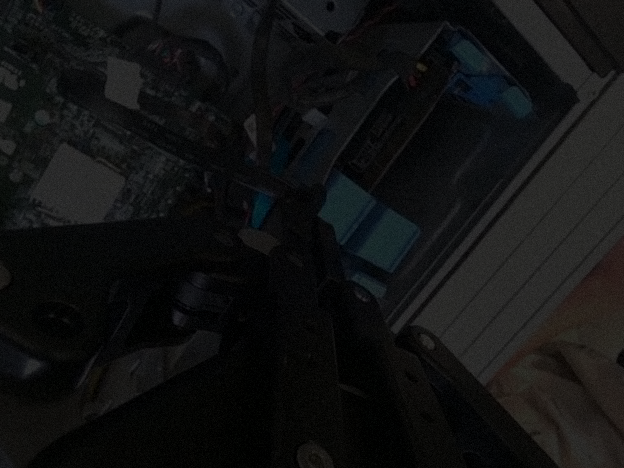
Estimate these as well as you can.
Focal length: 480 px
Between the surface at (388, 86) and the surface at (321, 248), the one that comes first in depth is the surface at (321, 248).
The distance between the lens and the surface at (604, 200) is 46.2 cm.
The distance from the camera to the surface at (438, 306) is 45.6 cm.
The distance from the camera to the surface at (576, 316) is 59.6 cm.
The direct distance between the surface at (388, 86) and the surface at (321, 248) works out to 9.8 cm.
